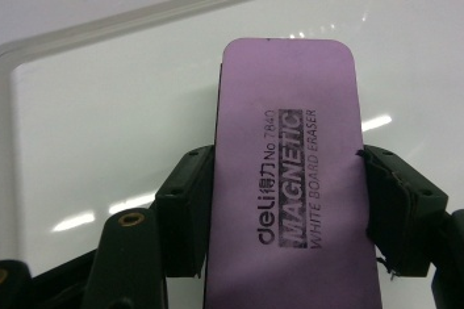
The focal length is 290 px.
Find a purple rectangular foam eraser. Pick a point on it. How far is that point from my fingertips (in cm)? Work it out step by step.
Where the fingertips would meet: at (284, 176), depth ≈ 11.4 cm
Purple rectangular foam eraser: at (292, 262), depth ≈ 7.7 cm
Ahead = object depth - fingertip depth = 7.7 - 11.4 = -3.7 cm
Right of the fingertips ≈ -0.1 cm
Down from the fingertips ≈ 2.1 cm
Straight-line distance = √(ahead² + right² + down²) = √((-3.7)² + (-0.1)² + 2.1²) = 4.3 cm
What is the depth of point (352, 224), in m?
0.08
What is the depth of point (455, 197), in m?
0.13
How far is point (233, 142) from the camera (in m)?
0.09
